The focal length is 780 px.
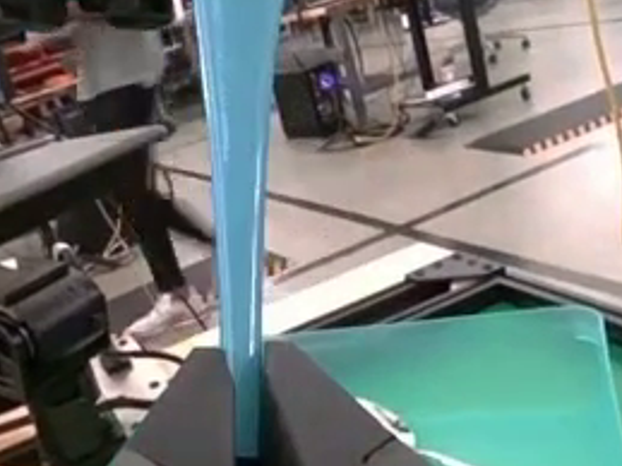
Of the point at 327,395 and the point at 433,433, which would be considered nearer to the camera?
the point at 327,395

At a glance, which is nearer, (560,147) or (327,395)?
(327,395)

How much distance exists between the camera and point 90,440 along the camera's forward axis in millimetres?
552

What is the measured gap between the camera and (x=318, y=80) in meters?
4.976

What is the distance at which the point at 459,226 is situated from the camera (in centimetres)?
319.4

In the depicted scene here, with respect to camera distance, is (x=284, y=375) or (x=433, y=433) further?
(x=433, y=433)

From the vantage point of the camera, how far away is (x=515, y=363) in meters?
0.532

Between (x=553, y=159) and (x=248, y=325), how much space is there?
374.4 cm

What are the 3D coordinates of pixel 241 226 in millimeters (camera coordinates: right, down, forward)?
(-9, -1, 97)

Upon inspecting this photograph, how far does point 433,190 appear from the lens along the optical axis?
3.652m

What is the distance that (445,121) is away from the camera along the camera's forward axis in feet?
15.300

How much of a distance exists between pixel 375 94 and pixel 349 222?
1740 mm

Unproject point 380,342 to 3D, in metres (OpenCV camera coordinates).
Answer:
(0.045, 0.076, 0.556)

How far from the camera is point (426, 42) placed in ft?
15.582

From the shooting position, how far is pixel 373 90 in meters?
5.075

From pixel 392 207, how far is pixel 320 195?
503 mm

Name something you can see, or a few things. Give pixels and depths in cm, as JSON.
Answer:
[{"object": "light blue spoon", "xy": [236, 56], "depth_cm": 9.7}]

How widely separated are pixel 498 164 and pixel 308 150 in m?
1.411
